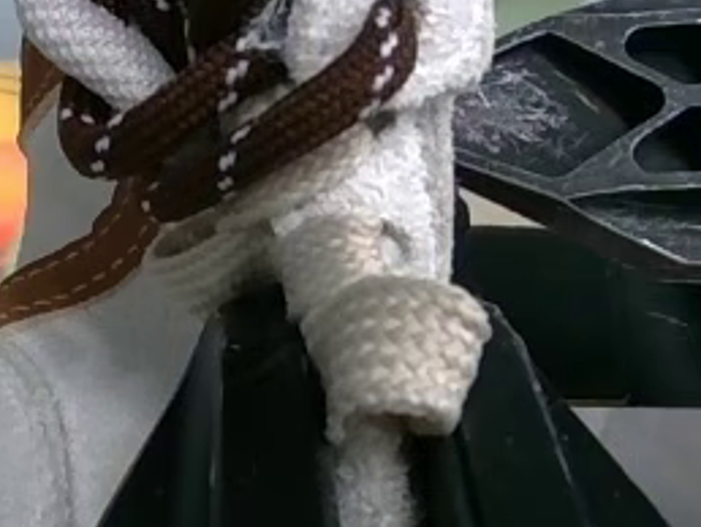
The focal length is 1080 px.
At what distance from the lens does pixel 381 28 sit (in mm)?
76

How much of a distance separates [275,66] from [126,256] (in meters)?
0.028

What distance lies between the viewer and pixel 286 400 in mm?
69

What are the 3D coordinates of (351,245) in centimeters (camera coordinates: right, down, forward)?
(0.0, -0.1, 7.5)

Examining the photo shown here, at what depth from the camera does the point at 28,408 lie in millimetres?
101

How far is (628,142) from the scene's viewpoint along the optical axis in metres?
0.099

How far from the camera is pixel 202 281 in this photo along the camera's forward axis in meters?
0.088

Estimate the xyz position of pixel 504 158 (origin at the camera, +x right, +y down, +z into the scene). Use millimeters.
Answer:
(14, -10, 101)

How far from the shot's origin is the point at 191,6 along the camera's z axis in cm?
7.9

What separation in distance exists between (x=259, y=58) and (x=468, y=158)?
31 mm

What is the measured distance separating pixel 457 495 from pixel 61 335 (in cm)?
5.1

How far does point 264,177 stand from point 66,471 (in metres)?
0.038

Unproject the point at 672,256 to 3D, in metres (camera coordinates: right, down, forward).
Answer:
(0.028, -0.001, 0.096)

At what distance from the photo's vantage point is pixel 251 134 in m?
0.075

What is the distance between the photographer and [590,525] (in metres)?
0.065

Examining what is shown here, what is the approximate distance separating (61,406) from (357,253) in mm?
40

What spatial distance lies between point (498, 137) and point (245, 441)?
4.8 centimetres

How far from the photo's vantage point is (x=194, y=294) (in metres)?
0.090
